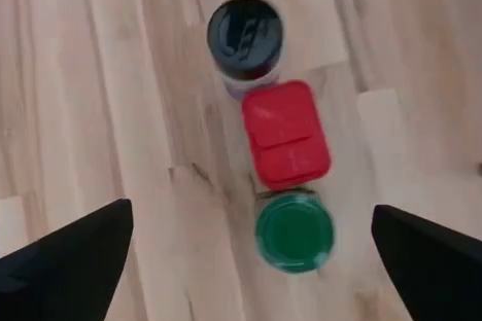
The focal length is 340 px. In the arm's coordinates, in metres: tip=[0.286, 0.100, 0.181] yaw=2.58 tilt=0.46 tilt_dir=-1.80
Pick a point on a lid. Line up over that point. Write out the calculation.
Lid: at (245, 28)
Where the gripper would land: (264, 204)
Offset right in the image ≈ -0.009 m
Offset up in the image ≈ 0.098 m
Image right, in the arm's axes = (cos(yaw), sin(yaw)) = (cos(2.58), sin(2.58)) = (-0.846, 0.533)
Image up, in the arm's axes = (-sin(yaw), cos(yaw)) = (-0.533, -0.846)
Move = offset right × image right + offset up × image up = -0.009 × (-0.846, 0.533) + 0.098 × (-0.533, -0.846) = (-0.045, -0.088) m
Goal = tip + move = (0.286, 0.100) + (-0.045, -0.088) = (0.241, 0.012) m
Length of the move = √((-0.045)² + (-0.088)²) = 0.099 m
Lined up already (within 0.02 m)? 0.099 ≥ 0.02, so no
